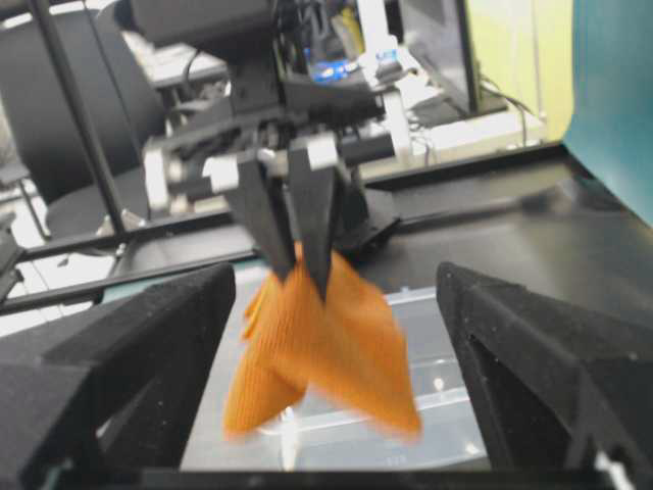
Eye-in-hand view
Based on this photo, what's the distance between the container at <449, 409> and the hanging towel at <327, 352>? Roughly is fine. 0.24 meters
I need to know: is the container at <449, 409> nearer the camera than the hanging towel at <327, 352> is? no
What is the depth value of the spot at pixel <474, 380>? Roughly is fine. 0.13 meters
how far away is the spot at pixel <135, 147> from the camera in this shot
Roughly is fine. 1.67 meters
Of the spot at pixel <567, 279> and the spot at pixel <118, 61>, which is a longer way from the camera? the spot at pixel <118, 61>
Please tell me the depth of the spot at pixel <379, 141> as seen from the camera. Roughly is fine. 0.33 meters
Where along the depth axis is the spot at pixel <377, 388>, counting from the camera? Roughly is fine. 0.25 meters
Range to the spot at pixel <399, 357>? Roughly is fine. 0.27 meters
